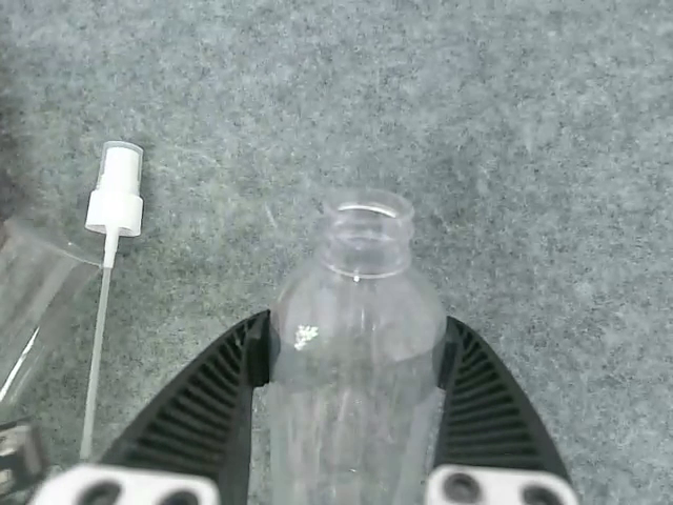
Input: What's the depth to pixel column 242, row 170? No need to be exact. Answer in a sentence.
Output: The z-distance from the camera to pixel column 242, row 170 is 24 centimeters.
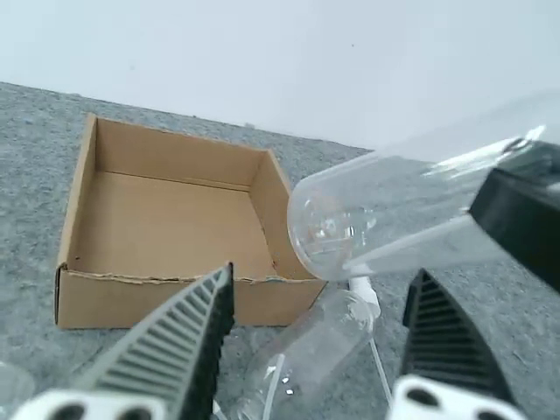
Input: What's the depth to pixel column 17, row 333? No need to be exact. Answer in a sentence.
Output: The z-distance from the camera to pixel column 17, row 333 is 22 centimeters.
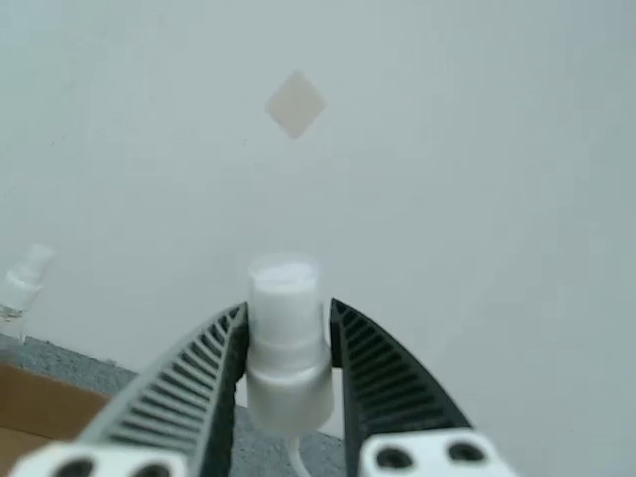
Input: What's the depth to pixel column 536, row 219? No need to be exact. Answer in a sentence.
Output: The z-distance from the camera to pixel column 536, row 219 is 68 centimeters.
